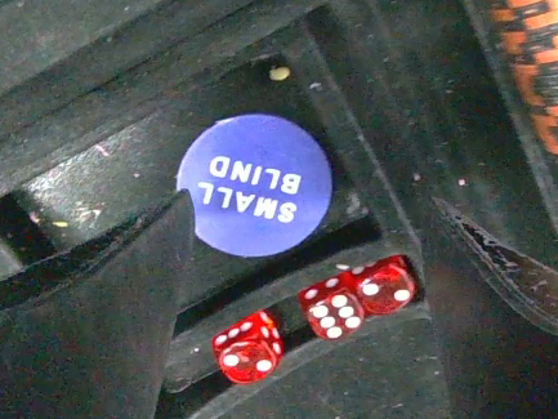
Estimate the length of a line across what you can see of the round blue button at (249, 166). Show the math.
Physical size: about 4.7 cm
Edges: (230, 119), (284, 251)
Apparent size = sqrt((284 - 230)^2 + (251 - 119)^2) = 143 px
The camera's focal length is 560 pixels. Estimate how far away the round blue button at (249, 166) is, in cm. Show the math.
Depth = focal length * physical size / apparent size = 560 * 4.7 / 143 = 18.4 cm
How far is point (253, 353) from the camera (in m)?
0.18
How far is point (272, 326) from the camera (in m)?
0.19
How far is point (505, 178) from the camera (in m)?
0.18
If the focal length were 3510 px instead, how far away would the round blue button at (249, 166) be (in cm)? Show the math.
Depth = focal length * physical size / apparent size = 3510 * 4.7 / 143 = 115.4 cm
